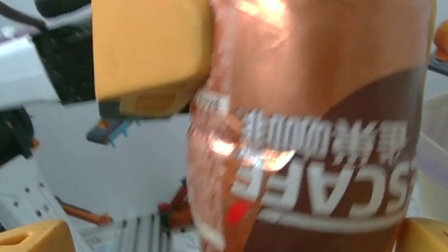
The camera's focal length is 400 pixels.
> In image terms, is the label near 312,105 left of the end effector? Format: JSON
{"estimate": false}
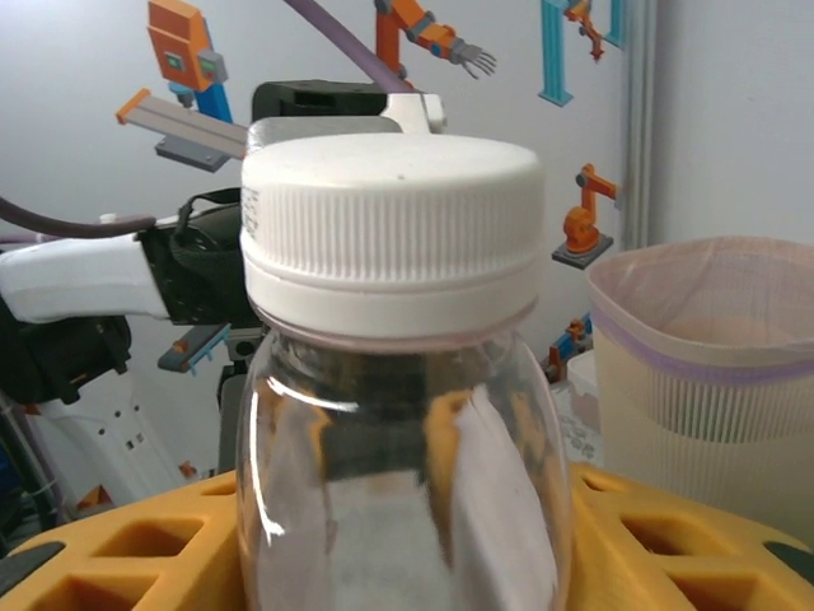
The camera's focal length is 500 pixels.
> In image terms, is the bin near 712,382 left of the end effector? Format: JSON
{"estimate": false}
